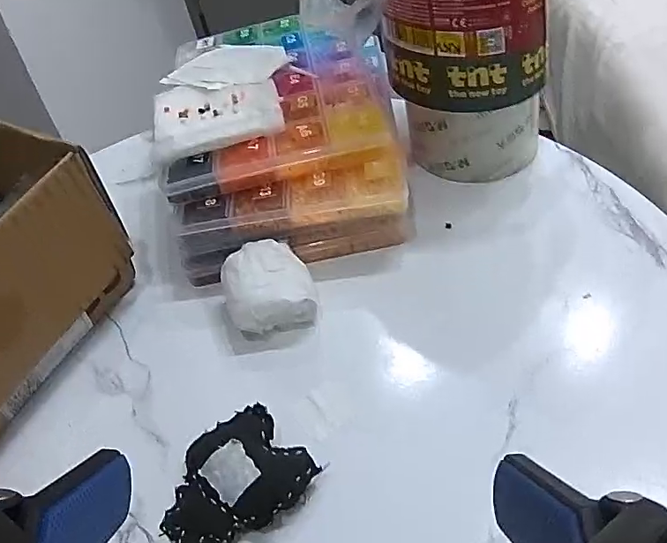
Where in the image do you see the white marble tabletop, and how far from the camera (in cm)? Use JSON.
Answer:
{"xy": [557, 336], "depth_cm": 30.9}

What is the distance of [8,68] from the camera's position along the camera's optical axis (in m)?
0.956

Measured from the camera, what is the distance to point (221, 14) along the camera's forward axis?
1878 millimetres

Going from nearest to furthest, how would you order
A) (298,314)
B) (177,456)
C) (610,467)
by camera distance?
(610,467)
(177,456)
(298,314)

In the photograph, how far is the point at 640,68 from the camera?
887mm

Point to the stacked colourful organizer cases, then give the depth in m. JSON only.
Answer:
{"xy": [309, 161], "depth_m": 0.344}

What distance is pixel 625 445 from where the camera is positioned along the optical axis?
0.262 meters

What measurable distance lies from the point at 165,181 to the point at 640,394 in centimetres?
26.7

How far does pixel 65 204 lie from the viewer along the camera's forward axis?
31.1 cm

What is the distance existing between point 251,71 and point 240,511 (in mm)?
265

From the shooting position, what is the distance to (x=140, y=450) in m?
0.303

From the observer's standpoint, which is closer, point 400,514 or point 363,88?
point 400,514

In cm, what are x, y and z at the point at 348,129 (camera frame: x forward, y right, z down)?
(35.1, 0.8, -7.7)

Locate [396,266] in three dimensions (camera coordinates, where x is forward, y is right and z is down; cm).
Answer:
(35.9, 3.5, -0.3)

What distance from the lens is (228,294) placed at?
1.085 feet

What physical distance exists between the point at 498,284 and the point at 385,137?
0.320 ft

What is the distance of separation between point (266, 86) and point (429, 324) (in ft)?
0.563

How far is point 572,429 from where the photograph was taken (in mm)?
273

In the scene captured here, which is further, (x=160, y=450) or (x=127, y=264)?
(x=127, y=264)
